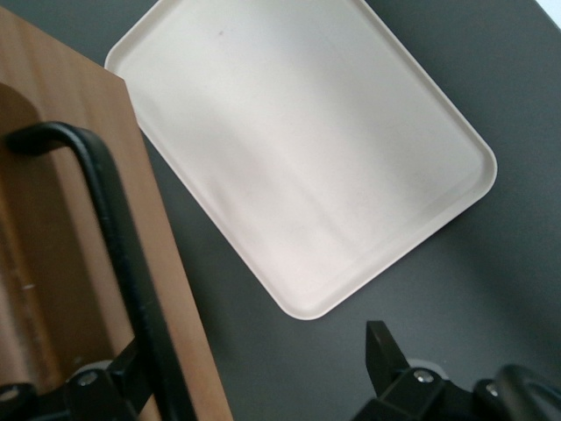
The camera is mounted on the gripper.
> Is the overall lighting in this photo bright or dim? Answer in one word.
Dim
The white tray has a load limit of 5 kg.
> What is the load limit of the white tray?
The white tray's load limit is 5 kg.
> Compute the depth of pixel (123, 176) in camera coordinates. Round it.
Close to 8 inches.
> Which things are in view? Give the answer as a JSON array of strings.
["white tray", "dark grey surface", "wooden panel", "black bar handle", "black gripper parts with screws"]
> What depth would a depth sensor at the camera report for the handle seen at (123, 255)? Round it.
It's 5 inches away.
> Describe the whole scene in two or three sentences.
An empty white tray with rounded corners lies on a dark grey surface. On the left is a wooden panel with a black bar handle in front of it. Black mechanical parts with screws, likely belonging to the gripper, show along the bottom edge.
